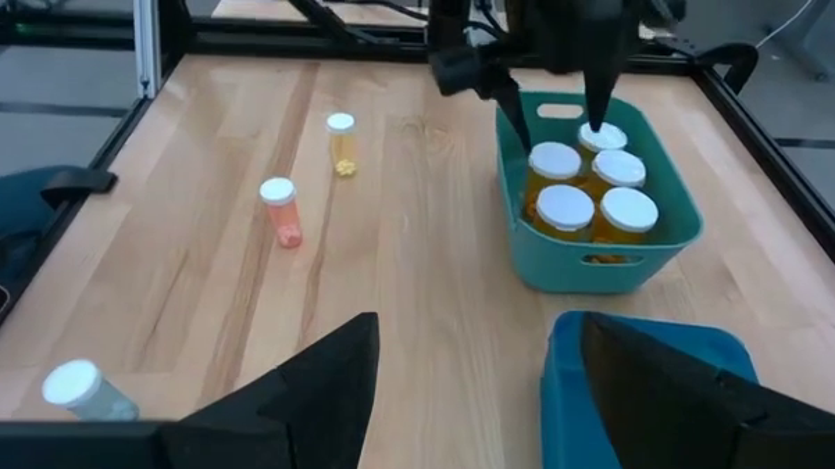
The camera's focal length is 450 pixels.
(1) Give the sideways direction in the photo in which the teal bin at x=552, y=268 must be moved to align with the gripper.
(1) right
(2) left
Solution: (2)
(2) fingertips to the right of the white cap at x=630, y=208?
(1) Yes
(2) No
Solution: (2)
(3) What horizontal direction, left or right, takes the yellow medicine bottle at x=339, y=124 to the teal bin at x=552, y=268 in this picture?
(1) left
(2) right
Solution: (2)
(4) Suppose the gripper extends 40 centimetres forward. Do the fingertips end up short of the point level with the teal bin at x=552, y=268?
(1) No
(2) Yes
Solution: (1)
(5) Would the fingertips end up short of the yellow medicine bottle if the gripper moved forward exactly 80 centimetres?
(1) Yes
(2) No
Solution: (2)
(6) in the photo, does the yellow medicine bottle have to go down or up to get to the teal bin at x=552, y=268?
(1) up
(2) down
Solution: (2)
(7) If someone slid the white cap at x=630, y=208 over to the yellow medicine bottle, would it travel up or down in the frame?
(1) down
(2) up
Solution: (2)
